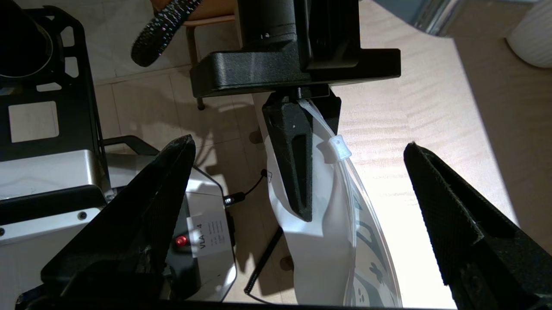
Q1. I'd like to know the distance between the printed bag at pixel <327, 241> and the pale wood-grain worktop at pixel <431, 129>. Report lengths in inches.
A1. 7.3

Q2. Say whether the pale wood-grain worktop at pixel <431, 129> sits closer to the lens than the spot at pixel <40, 222> does. Yes or no?
A2. Yes

Q3. What's the spatial distance between the spot at pixel <40, 222> and the spot at pixel <368, 36> (inches)?
A3. 18.8

Q4. Is it more than 4 inches from the camera to the printed bag at pixel <327, 241>? Yes or no?
A4. Yes

Q5. How far from the camera would you say the spot at pixel <357, 271> is (inches)?
A5. 5.5

Q6. Work out how far the spot at pixel <148, 44> is from the camera's viewpoint. Report lengths in inches.
A6. 4.6

